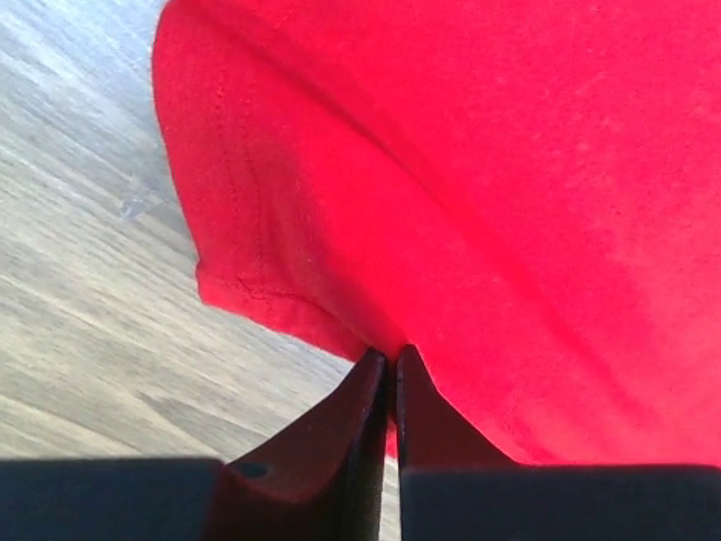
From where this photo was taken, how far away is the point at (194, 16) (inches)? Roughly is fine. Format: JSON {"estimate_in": 5}
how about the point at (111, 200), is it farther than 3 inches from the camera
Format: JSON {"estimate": true}
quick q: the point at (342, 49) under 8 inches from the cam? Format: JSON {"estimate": true}
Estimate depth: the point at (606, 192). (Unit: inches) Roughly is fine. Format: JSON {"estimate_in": 7}
